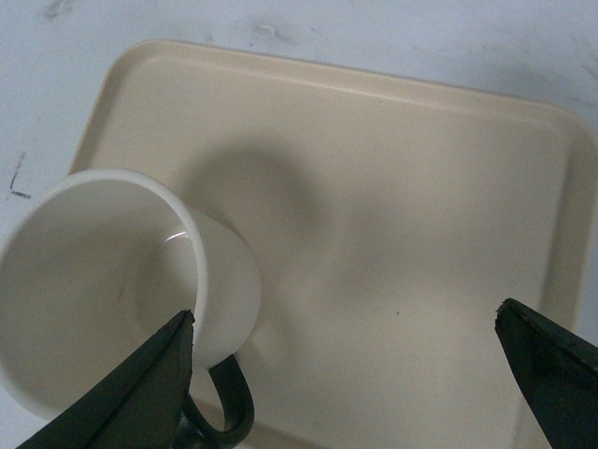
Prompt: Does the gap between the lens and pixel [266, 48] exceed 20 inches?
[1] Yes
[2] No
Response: 2

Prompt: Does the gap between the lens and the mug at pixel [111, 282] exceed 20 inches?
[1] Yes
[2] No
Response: 2

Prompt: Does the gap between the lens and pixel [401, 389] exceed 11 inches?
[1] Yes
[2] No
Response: 2

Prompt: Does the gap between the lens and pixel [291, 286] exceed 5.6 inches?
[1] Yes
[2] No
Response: 1

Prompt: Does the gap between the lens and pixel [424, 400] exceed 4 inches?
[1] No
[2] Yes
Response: 2

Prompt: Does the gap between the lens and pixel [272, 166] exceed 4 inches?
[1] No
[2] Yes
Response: 2

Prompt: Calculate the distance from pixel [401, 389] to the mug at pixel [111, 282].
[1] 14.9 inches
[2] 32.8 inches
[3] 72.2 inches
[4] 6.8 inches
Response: 4

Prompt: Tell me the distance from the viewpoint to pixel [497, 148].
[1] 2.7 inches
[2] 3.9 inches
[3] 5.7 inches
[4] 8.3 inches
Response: 4

